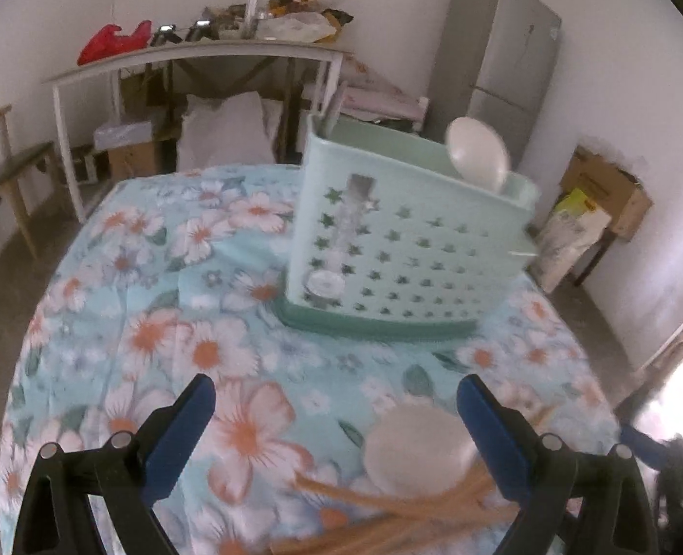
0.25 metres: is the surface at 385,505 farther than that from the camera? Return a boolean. False
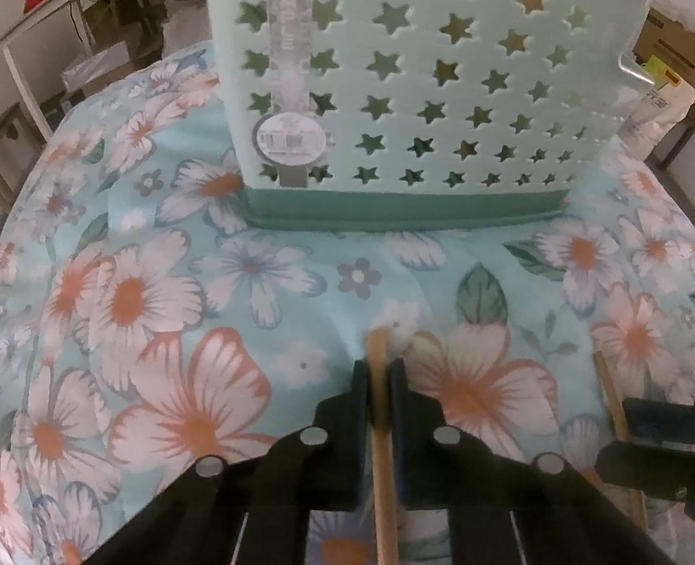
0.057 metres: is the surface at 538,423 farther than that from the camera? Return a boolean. True
